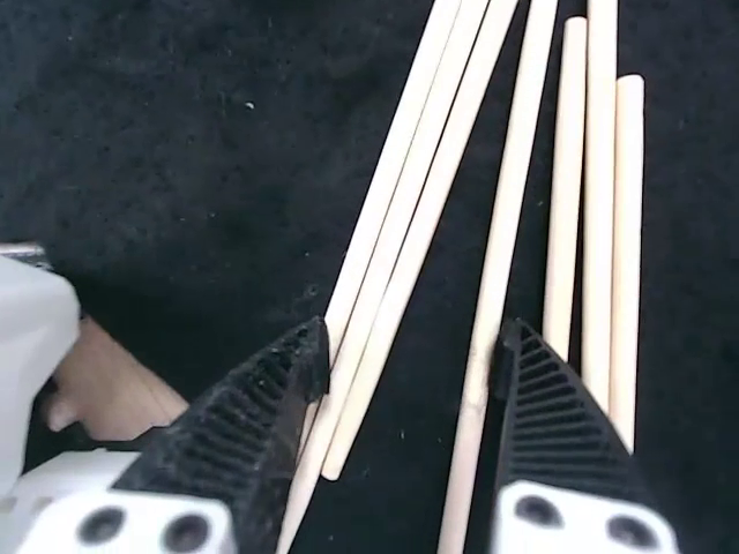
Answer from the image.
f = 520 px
The z-distance from the camera to pixel <531, 53> is 12.9 cm.
The distance of pixel <485, 480> from pixel <146, 373> is about 9.5 cm.
The range from the camera to pixel <133, 57> is 14.2 cm.
The estimated depth of pixel <351, 301> from the camera is 13.7 cm.
The depth at pixel <187, 293> is 14.3 cm.
